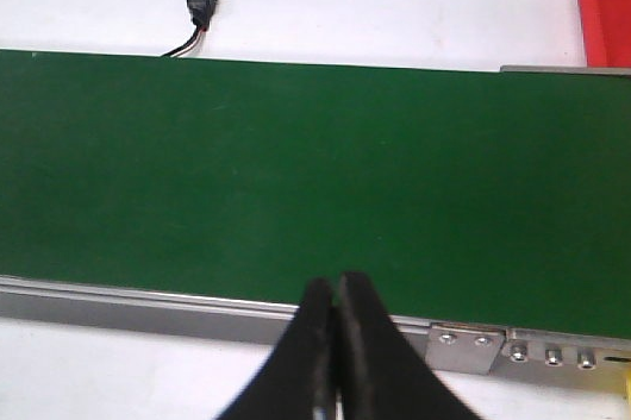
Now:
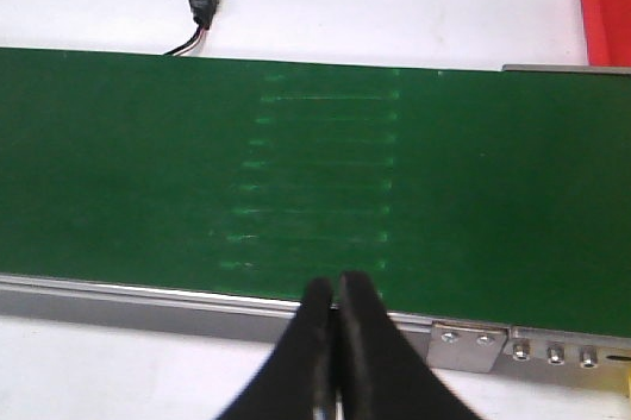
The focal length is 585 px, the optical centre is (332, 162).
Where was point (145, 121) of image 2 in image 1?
[143, 123]
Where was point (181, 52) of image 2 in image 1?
[179, 54]
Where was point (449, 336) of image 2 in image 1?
[447, 337]
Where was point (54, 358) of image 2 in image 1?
[52, 360]
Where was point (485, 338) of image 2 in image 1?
[483, 339]
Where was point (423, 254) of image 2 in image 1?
[421, 255]
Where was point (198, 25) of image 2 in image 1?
[196, 26]
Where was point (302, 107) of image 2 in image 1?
[301, 109]
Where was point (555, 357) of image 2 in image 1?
[553, 358]
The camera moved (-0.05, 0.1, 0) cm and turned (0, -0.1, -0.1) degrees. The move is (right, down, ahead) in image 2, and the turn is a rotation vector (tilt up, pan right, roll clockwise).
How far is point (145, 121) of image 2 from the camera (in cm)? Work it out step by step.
In image 1: (143, 123)
Lens distortion: small
With the camera's turn undone = (143, 123) rotated by (0, 0.1, 0.1) degrees = (144, 123)
Parallax in y = 123 - 121 = 2 px, too small to triangulate
Depth by eye ≈ 33.4 cm
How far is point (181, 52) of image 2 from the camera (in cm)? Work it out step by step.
In image 1: (179, 54)
Lens distortion: small
With the camera's turn undone = (179, 54) rotated by (0, 0.1, 0.1) degrees = (180, 54)
Parallax in y = 54 - 52 = 2 px, too small to triangulate
Depth by eye ≈ 44.7 cm
